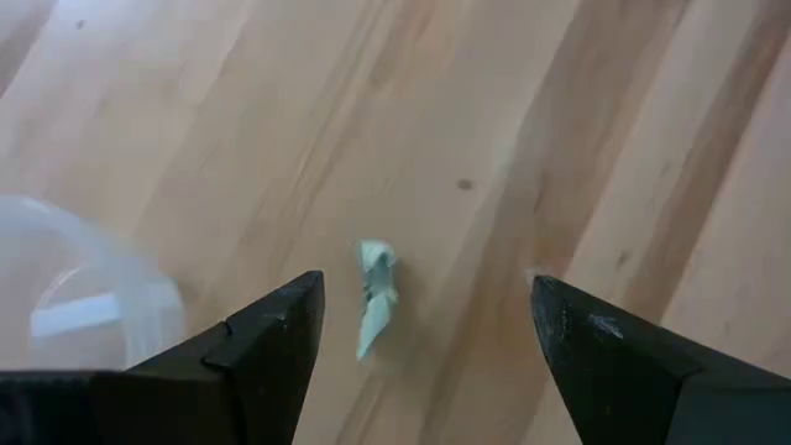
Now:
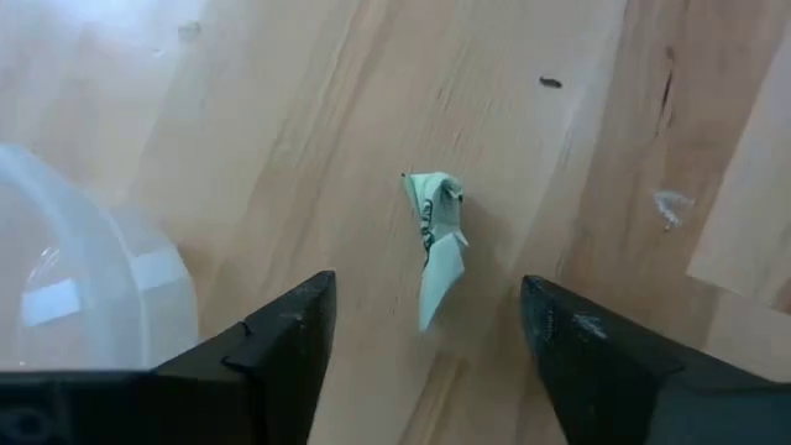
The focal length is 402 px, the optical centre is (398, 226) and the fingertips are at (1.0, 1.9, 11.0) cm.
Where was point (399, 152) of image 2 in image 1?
[353, 226]
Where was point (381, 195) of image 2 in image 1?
[336, 258]
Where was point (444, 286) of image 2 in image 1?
[376, 330]
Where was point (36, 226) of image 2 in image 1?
[52, 254]
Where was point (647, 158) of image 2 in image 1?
[523, 244]
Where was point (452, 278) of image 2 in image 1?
[382, 325]
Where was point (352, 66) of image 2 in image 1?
[324, 154]
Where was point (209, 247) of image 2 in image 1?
[200, 283]
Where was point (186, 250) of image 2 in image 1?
[182, 284]
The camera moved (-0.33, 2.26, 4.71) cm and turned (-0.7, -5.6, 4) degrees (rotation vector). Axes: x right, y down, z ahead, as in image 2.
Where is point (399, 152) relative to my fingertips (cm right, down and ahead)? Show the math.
Match in image 1: (353, 226)
Lens distortion: small
With the camera's turn undone = (353, 226) rotated by (0.7, 5.6, -4) degrees = (392, 223)
Shift in y = 223 - 152 = 71 px
Pixels from centre = 223 - 226 = -3 px
Depth = (focal length * move down - pixels from centre * move ahead) / shift = (402 * 2.26 - (-3) * 4.71) / 71 = (908.52 - (-14.13)) / 71 = 922.65 / 71 = 13.0 cm
Right of the camera = (x - centre x) * depth / focal length = (399 - 398) * 13.0 / 402 = 0.0 cm
Down from the camera = (y - centre y) * depth / focal length = (152 - 226) * 13.0 / 402 = -2.4 cm
Offset = (right, down, depth) - fingertips = (0.0, -2.4, 13.0) - (1.0, 1.9, 11.0) = (-1.0, -4.3, 2.0) cm
Between the fingers? no
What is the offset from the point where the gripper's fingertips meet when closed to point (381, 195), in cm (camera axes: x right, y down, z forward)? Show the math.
Match in image 1: (336, 258)
Lens distortion: small
With the camera's turn undone = (336, 258) rotated by (0.7, 5.6, -4) degrees = (378, 256)
Shift in y = 256 - 195 = 61 px
Pixels from centre = 256 - 226 = 30 px
Depth = (focal length * move down - pixels from centre * move ahead) / shift = (402 * 2.26 - 30 * 4.71) / 61 = (908.52 - 141.3) / 61 = 767.22 / 61 = 12.6 cm
Right of the camera = (x - centre x) * depth / focal length = (381 - 398) * 12.6 / 402 = -0.5 cm
Down from the camera = (y - centre y) * depth / focal length = (195 - 226) * 12.6 / 402 = -1.0 cm
Offset = (right, down, depth) - fingertips = (-0.5, -1.0, 12.6) - (1.0, 1.9, 11.0) = (-1.5, -2.9, 1.6) cm
Between the fingers? no
